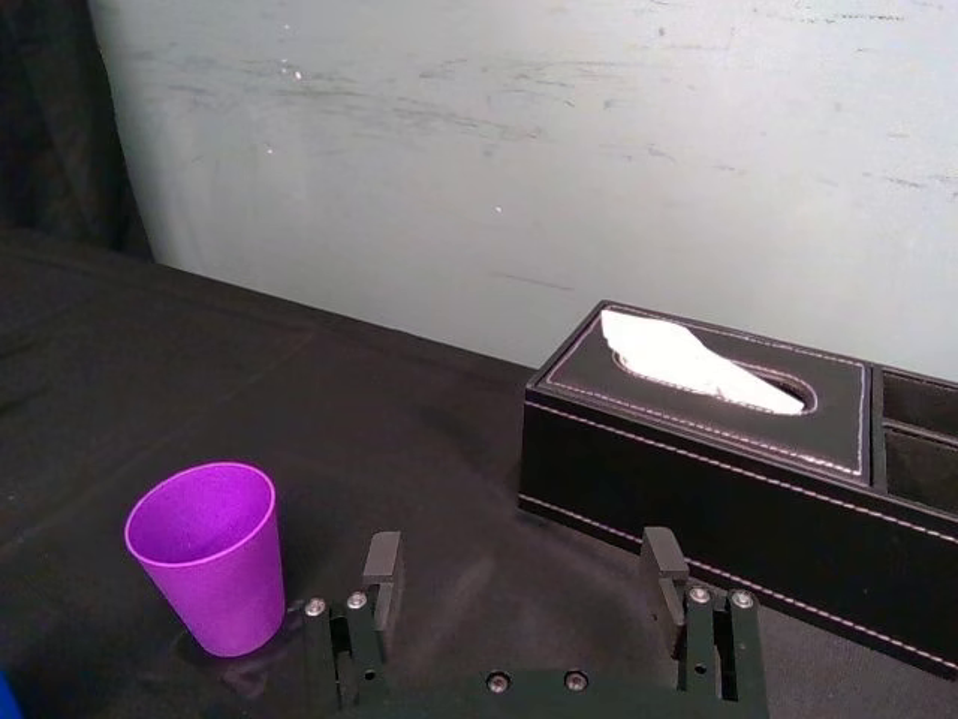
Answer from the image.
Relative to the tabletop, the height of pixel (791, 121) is one hundred seventy-eight millimetres.
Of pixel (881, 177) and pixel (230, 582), pixel (881, 177) is higher.
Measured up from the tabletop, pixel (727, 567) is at eighteen millimetres.
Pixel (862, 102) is one hundred ninety-nine millimetres above the tabletop.
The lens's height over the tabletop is two hundred eighty-two millimetres.
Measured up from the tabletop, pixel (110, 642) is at zero millimetres.
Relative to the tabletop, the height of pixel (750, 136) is one hundred sixty millimetres.
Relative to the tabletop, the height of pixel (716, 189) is one hundred five millimetres.
